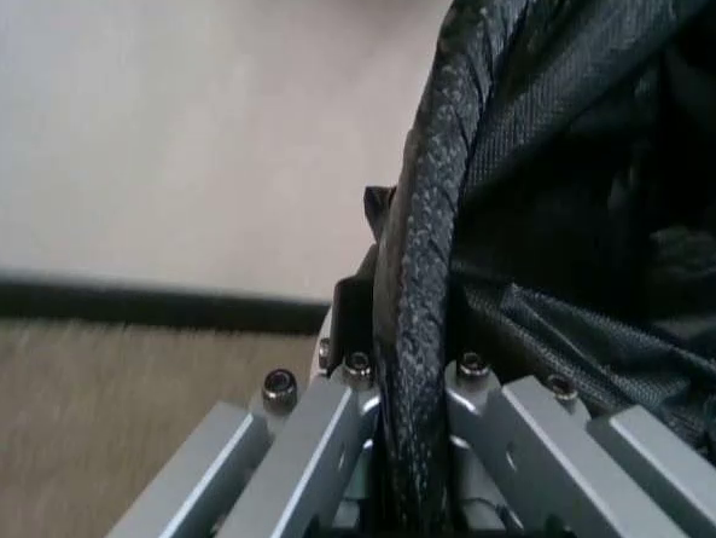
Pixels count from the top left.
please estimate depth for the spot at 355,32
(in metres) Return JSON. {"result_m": 0.384}
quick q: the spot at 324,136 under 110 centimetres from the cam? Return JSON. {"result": true}
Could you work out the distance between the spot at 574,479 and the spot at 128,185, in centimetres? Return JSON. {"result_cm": 44.1}
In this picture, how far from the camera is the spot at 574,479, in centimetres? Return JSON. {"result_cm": 6.2}
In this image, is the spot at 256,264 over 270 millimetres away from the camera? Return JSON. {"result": true}
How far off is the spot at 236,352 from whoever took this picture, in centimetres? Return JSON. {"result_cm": 51.8}
